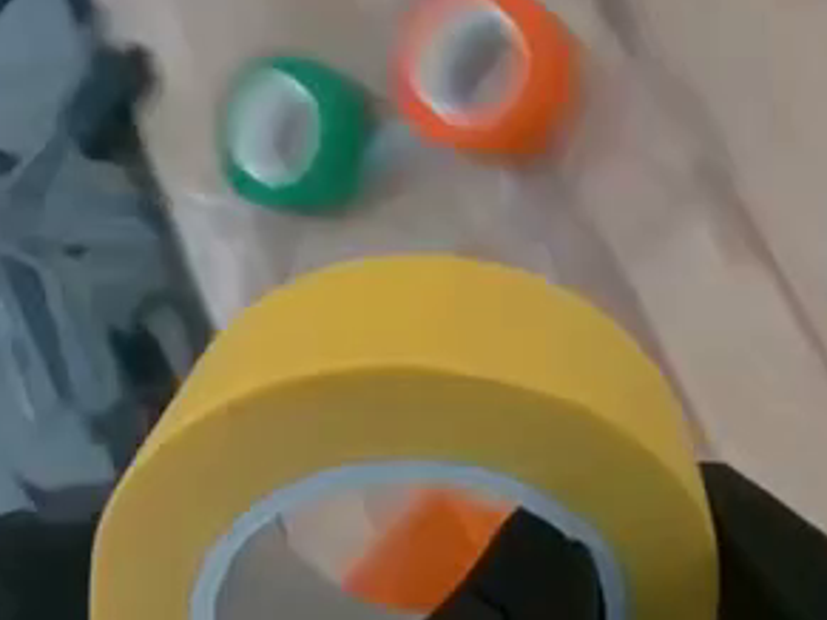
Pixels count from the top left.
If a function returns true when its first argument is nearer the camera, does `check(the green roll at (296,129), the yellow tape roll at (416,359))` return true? no
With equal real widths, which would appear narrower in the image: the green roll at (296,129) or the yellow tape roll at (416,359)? the green roll
